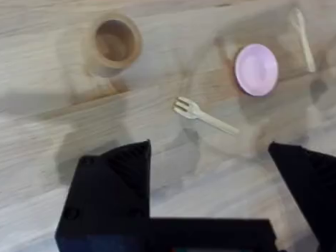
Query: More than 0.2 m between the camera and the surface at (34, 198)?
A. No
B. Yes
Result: B
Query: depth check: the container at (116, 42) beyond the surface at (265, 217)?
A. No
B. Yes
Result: A
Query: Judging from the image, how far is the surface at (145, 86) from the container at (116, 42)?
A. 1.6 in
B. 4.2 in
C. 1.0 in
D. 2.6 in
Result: D
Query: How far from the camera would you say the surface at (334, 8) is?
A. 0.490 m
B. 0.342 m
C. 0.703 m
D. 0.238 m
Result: A
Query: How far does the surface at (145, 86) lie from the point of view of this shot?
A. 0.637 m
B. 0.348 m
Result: B
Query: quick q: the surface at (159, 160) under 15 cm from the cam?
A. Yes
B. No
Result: B
